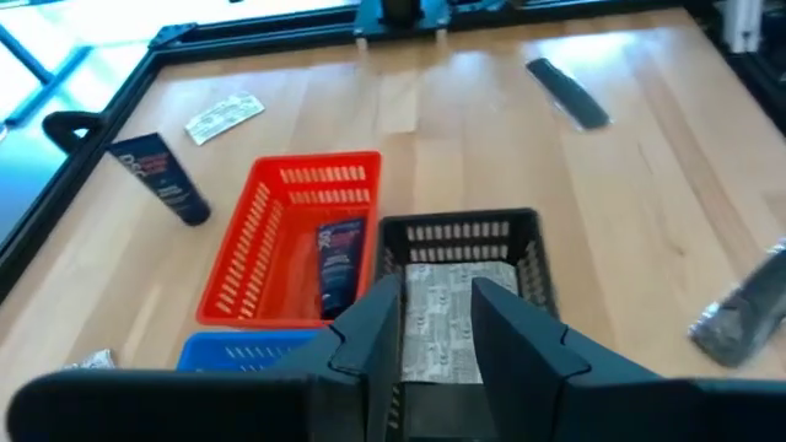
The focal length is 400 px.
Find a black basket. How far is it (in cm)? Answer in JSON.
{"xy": [489, 235], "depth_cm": 29.7}
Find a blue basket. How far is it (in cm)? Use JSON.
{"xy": [216, 350], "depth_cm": 26.0}
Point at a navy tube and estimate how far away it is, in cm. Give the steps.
Position in the image: (145, 157)
Edges: (130, 139), (207, 217)
Apparent size = sqrt((207 - 130)^2 + (217 - 139)^2) = 110 px
Physical size: about 9.8 cm
Distance = focal length * physical size / apparent size = 400 * 9.8 / 110 = 35.6 cm
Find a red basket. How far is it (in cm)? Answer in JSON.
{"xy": [310, 190], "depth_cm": 36.5}
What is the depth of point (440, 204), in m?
0.364
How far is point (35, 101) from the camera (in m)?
2.291
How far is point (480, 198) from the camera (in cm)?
36.1
